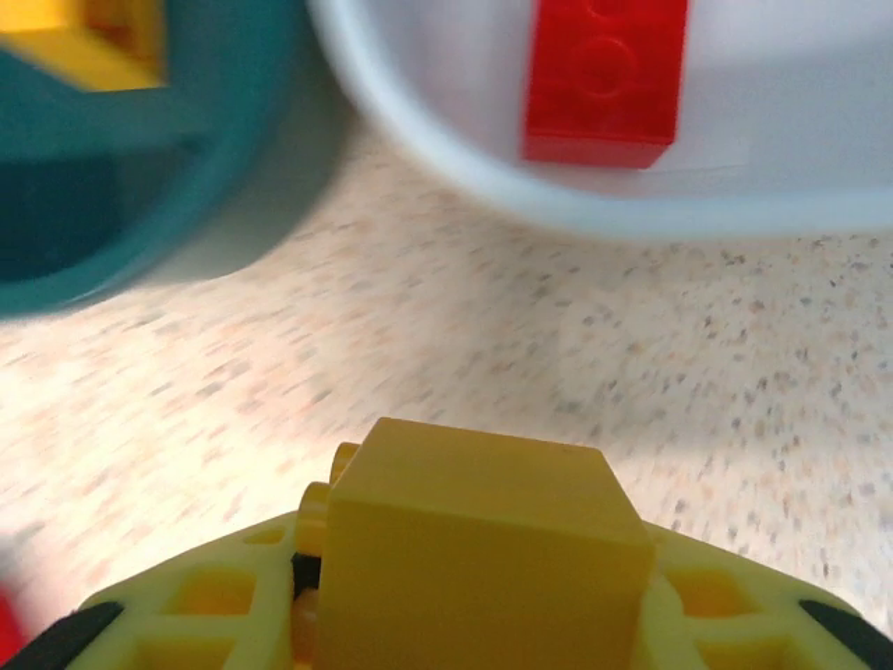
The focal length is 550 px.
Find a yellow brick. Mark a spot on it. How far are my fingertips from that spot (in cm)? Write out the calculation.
Where the fingertips would meet: at (456, 543), depth ≈ 9.3 cm
Yellow brick: at (482, 552), depth ≈ 6.2 cm
Forward = object depth - fingertip depth = 6.2 - 9.3 = -3.1 cm
Right of the fingertips ≈ 0.2 cm
Down from the fingertips ≈ -1.1 cm
Distance = √(forward² + right² + down²) = √((-3.1)² + 0.2² + (-1.1)²) = 3.3 cm
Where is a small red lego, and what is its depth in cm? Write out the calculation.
Pixel: (606, 63)
Edge pixels: (530, 73), (680, 86)
Apparent size = √((680 - 530)² + (86 - 73)²) = 151 px
Actual size ≈ 3.1 cm
Distance from the camera = focal length · actual size / apparent size = 550 · 3.1 / 151 = 11.3 cm
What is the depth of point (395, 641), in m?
0.063
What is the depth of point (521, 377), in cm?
14.2
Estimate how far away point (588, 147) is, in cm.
11.8
